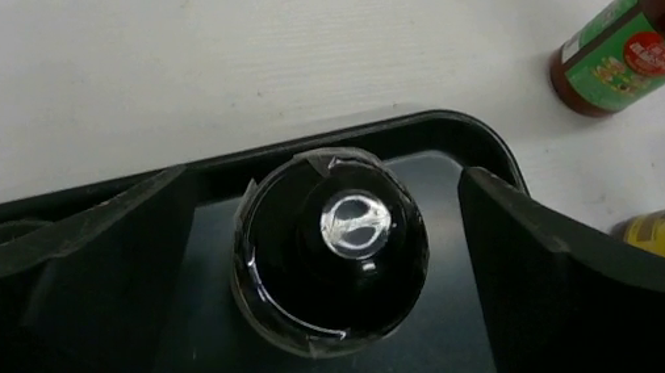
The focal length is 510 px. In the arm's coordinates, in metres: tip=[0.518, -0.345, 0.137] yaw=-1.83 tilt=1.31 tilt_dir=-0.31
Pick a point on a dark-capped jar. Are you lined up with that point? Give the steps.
Dark-capped jar: at (330, 251)
Going straight down, the gripper lands at: (325, 179)
Gap right in the picture ≈ -0.003 m
Gap up in the picture ≈ -0.026 m
Picture right, in the arm's axes = (cos(yaw), sin(yaw)) = (cos(-1.83), sin(-1.83)) = (-0.256, -0.967)
Picture up, in the arm's axes = (-sin(yaw), cos(yaw)) = (0.967, -0.256)
Move = gap right × picture right + gap up × picture up = -0.003 × (-0.256, -0.967) + (-0.026) × (0.967, -0.256) = (-0.024, 0.010) m
New position = tip + move = (0.518, -0.345) + (-0.024, 0.010) = (0.494, -0.335) m
Distance to move = √((-0.024)² + 0.010²) = 0.026 m
Lined up (within 0.02 m)? 0.026 ≥ 0.02, so no
